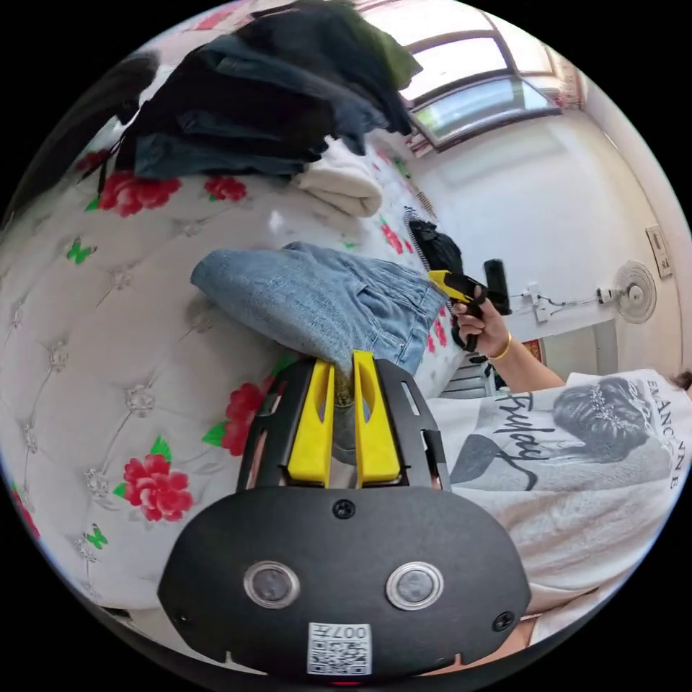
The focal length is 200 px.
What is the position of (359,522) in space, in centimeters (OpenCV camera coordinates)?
(0.2, 4.6, 4.3)

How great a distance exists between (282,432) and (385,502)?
45mm

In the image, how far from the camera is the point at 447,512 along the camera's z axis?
44 mm

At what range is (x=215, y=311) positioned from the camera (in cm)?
25.6

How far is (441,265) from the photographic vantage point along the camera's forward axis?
105.4 cm

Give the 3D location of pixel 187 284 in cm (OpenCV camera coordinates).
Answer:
(-23.7, -9.9, 23.1)

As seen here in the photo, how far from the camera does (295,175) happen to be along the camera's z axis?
0.371 m

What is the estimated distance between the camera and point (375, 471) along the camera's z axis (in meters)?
0.062

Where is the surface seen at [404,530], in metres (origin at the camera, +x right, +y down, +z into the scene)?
(0.015, 0.048, 0.041)

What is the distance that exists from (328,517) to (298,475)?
2.0 centimetres

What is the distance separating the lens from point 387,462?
0.065 meters

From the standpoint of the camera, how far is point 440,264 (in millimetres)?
1056

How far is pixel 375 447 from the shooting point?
7.0cm

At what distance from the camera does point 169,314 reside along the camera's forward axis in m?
0.206

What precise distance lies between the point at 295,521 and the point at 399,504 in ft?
0.096
